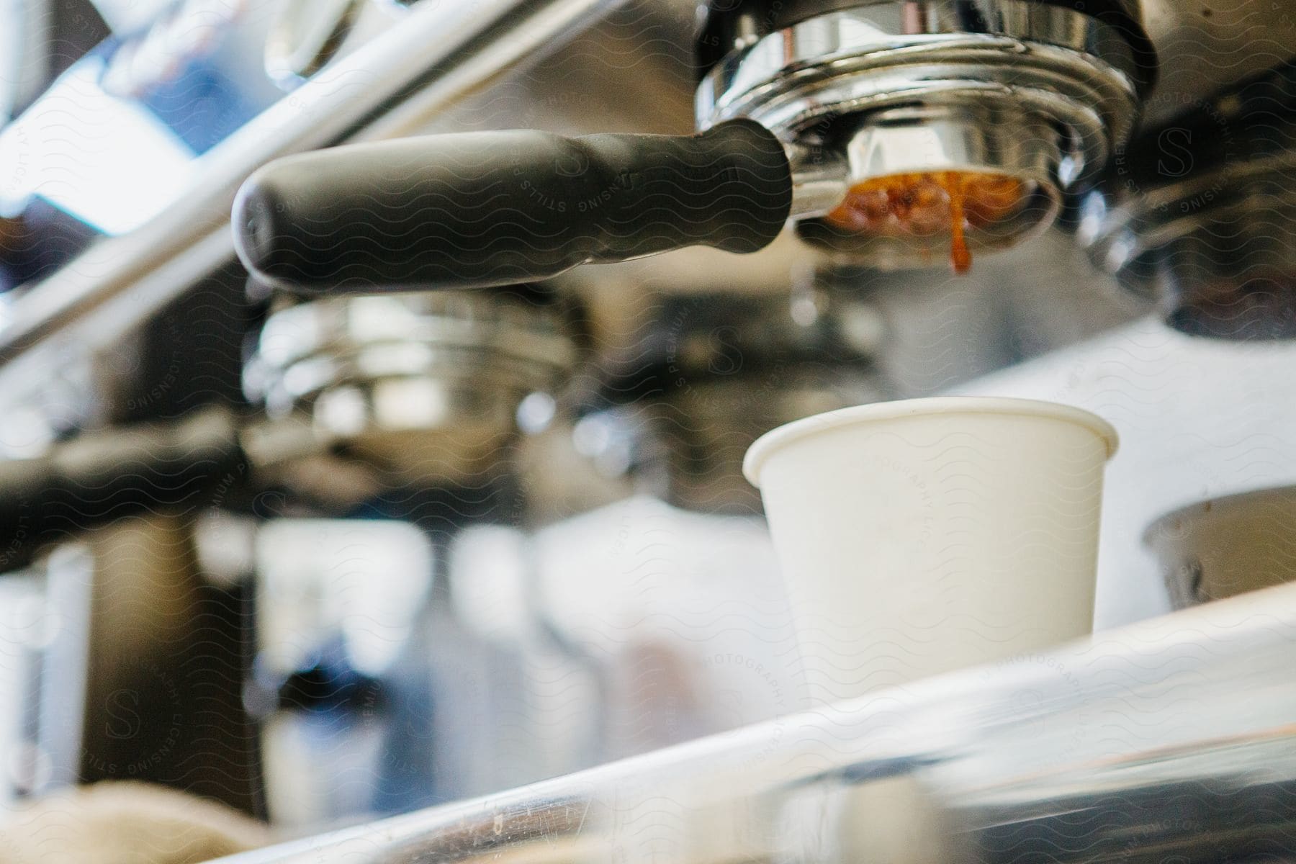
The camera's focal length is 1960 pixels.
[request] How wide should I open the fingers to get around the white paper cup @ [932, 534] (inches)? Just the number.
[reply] 2.8
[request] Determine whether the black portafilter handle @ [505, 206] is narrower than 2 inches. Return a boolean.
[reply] true
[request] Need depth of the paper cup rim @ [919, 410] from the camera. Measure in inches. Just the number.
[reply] 16.8
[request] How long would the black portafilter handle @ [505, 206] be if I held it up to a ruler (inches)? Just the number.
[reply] 4.3
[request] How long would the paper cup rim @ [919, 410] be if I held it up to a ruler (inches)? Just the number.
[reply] 3.1
